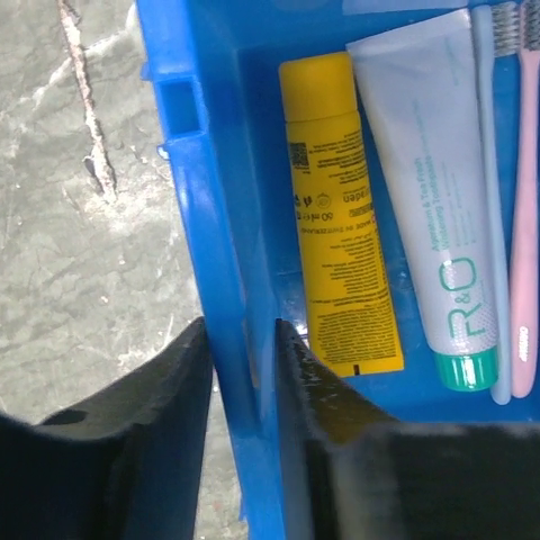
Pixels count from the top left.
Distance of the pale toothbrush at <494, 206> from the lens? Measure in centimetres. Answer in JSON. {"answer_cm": 20.6}
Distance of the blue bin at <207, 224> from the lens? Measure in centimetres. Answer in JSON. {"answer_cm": 11.7}
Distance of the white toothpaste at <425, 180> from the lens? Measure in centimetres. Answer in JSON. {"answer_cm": 20.1}
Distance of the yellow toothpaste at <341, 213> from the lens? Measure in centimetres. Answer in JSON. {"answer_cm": 20.0}
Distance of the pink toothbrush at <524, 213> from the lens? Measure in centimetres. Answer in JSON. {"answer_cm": 21.2}
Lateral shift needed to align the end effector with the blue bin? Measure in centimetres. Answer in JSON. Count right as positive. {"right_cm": -0.8}
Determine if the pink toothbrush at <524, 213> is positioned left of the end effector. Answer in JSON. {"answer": false}
